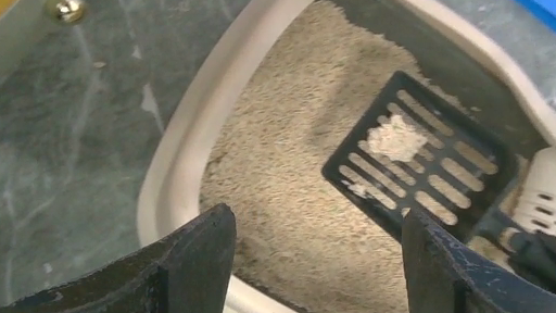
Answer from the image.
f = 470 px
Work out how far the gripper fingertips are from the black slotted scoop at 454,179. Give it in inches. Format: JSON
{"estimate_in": 8.4}
